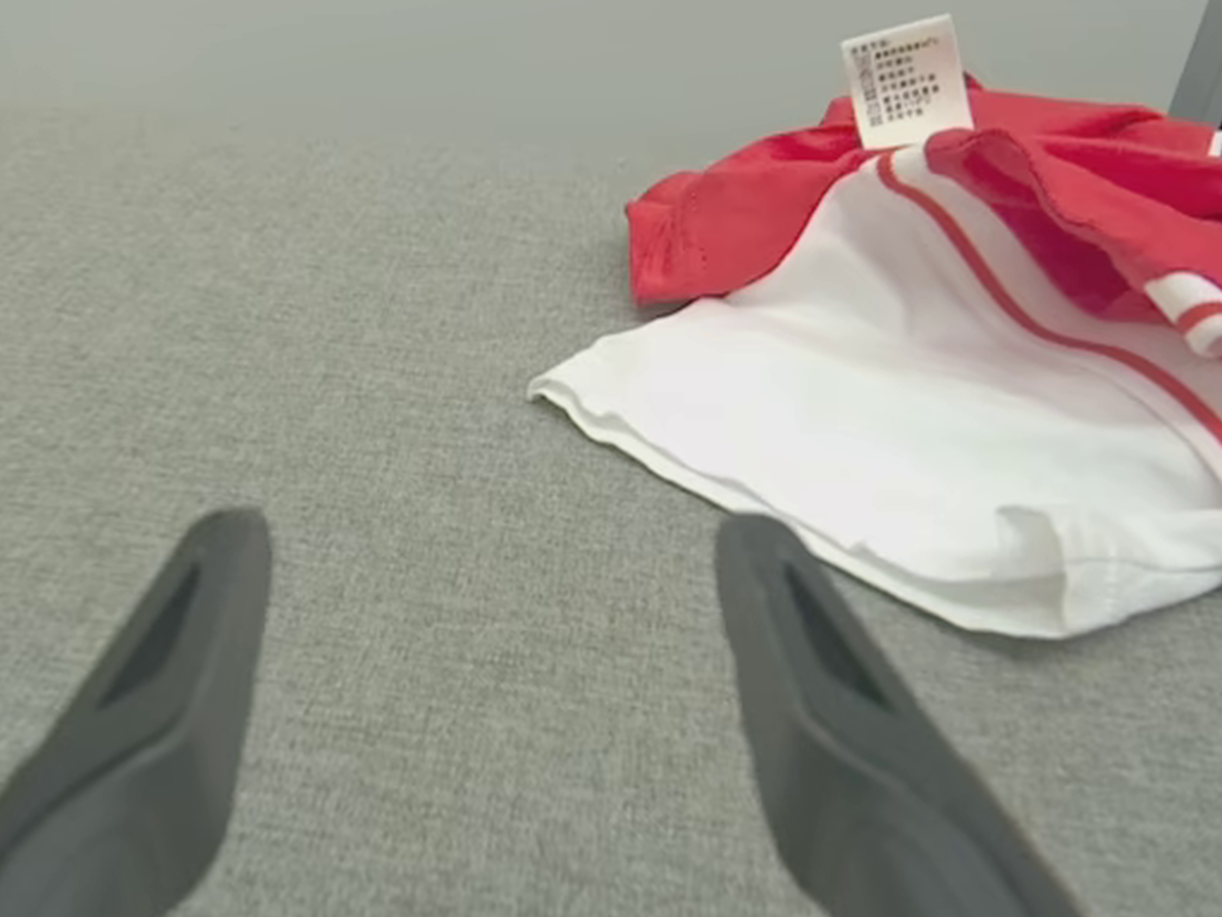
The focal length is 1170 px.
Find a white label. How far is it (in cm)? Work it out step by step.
Pixel: (908, 77)
Edges: (850, 96), (962, 72)
Size in the image = sqrt((962 - 850)^2 + (96 - 72)^2) = 115 px
Real size: about 2.7 cm
Distance from the camera = focal length * real size / size in the image = 1170 * 2.7 / 115 = 27.5 cm
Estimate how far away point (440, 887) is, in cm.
16.9
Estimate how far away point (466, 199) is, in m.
0.356
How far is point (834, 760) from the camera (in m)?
0.079
